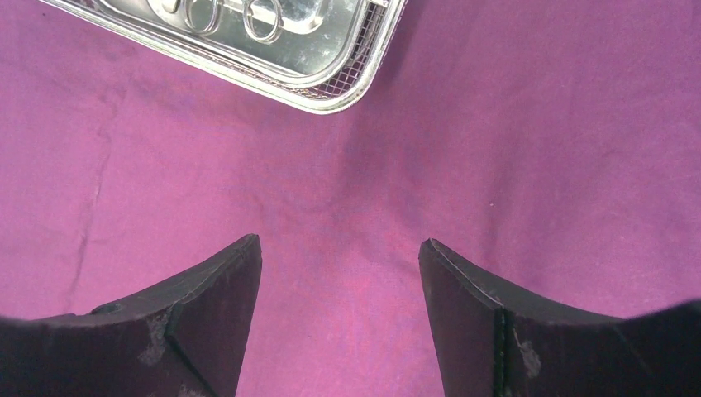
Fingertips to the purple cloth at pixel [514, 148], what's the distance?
About 14cm from the purple cloth at pixel [514, 148].

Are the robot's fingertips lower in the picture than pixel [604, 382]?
No.

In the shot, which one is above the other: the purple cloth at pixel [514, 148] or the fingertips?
The purple cloth at pixel [514, 148] appears above the fingertips in the shot.

